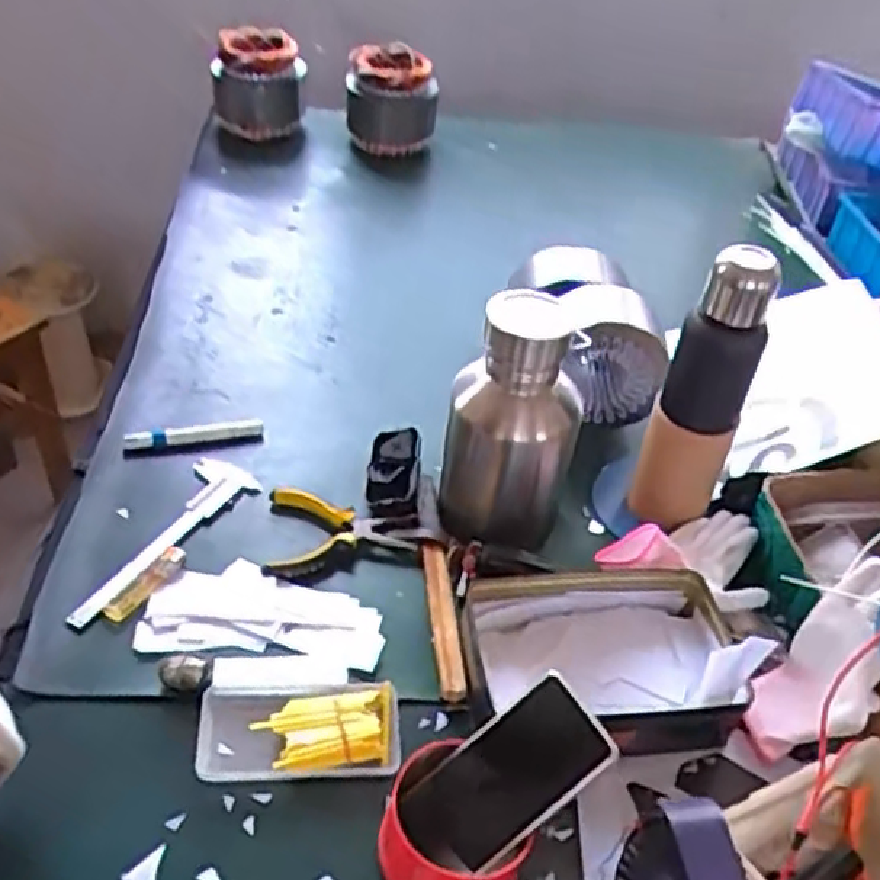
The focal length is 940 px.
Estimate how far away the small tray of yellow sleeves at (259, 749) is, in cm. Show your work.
Opposite edges: (196, 736), (399, 729)
Real span ~ 16.0 cm
Apparent span = sqrt((399 - 196)**2 + (736 - 729)**2) = 203 px
Depth = focal length * real span / apparent span = 940 * 16.0 / 203 = 74.1 cm
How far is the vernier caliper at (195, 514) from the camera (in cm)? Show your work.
Opposite edges: (66, 618), (252, 475)
Real span ~ 22.0 cm
Apparent span = sqrt((252 - 66)**2 + (618 - 475)**2) = 235 px
Depth = focal length * real span / apparent span = 940 * 22.0 / 235 = 88.0 cm
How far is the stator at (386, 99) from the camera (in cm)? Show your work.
Opposite edges: (392, 41), (392, 156)
Real span ~ 18.4 cm
Apparent span = 156 - 41 = 115 px
Depth = focal length * real span / apparent span = 940 * 18.4 / 115 = 150.4 cm
